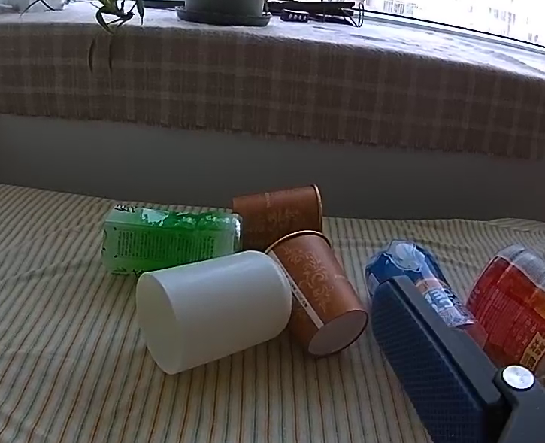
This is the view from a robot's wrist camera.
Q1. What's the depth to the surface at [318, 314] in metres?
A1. ~0.328 m

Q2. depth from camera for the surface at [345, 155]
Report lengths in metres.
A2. ~0.634 m

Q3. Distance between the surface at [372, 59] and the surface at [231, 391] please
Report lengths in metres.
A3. ~0.453 m

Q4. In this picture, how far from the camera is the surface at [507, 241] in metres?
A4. ~0.537 m

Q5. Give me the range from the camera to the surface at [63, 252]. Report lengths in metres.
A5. ~0.408 m

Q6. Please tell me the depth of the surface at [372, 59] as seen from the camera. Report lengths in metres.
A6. ~0.577 m

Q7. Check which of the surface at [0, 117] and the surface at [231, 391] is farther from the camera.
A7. the surface at [0, 117]

